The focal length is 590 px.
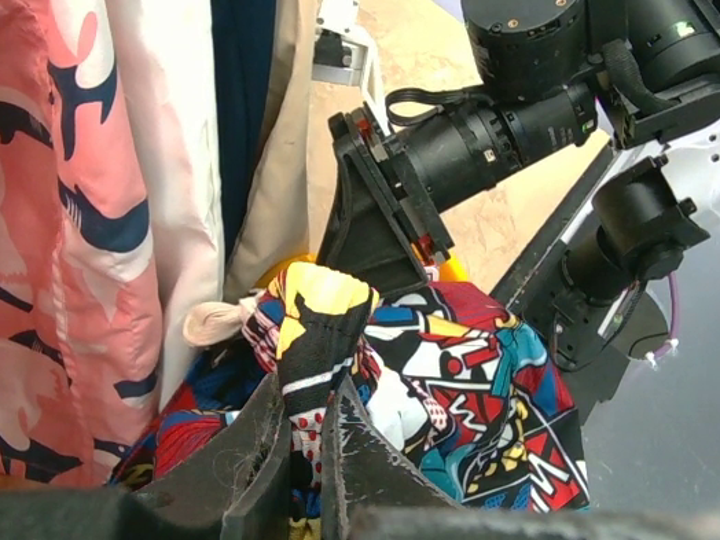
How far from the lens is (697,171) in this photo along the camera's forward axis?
0.47m

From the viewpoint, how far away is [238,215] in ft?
1.15

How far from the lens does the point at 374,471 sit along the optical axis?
8.2cm

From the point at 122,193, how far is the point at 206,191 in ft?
0.13

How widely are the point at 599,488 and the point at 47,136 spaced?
480 millimetres

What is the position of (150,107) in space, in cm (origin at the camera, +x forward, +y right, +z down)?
(23.6, -8.4, -6.5)

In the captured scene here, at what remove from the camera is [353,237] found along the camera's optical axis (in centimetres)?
35.5

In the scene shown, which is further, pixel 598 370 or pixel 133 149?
pixel 598 370

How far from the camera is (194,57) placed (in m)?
0.23

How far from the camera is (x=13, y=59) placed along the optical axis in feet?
0.78

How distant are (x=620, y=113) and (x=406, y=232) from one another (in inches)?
5.18

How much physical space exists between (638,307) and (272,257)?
1.359 ft

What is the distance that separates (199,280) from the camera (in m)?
0.31

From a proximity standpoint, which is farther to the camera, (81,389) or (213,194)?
(81,389)

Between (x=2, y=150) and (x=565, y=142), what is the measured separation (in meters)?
0.31

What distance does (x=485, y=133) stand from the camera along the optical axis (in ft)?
1.09

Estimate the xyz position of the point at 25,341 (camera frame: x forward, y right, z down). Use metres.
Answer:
(0.366, -0.213, 0.045)

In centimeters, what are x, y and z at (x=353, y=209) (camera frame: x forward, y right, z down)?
(34.3, -0.4, -3.5)

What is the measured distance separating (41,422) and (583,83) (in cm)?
38.4

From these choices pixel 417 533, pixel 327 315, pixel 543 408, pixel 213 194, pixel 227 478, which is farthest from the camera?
pixel 543 408

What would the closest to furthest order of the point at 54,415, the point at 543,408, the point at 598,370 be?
the point at 54,415 < the point at 543,408 < the point at 598,370

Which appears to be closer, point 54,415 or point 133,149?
point 133,149

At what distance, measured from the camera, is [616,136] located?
342mm
